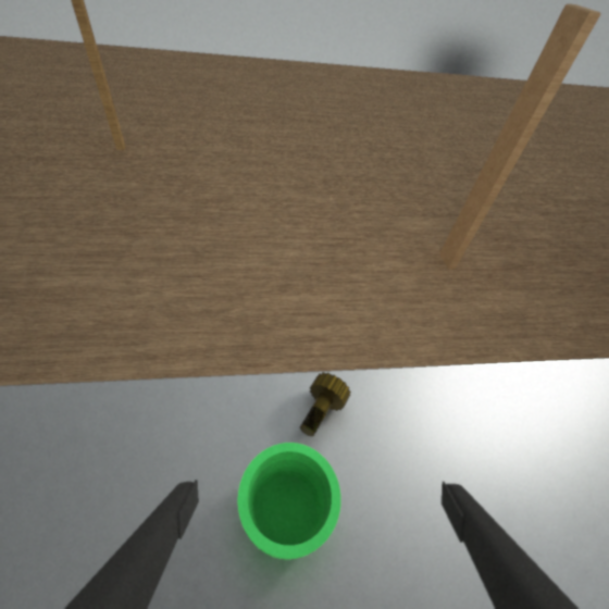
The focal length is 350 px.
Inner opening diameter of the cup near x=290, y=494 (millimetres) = 38
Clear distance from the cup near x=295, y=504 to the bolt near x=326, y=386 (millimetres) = 16
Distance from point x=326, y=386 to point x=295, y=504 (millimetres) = 63
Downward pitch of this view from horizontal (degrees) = 48
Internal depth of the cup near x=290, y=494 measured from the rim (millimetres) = 29
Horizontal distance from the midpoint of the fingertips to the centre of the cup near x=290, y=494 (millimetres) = 11
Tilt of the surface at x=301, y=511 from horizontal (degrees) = 0
